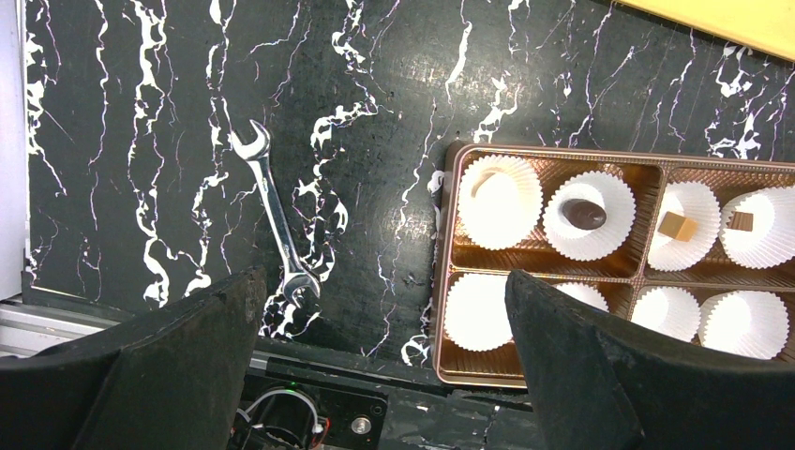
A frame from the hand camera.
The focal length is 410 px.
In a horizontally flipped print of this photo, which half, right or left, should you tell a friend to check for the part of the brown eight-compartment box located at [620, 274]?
Left.
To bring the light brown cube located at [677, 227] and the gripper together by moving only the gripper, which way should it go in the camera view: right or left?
Right.
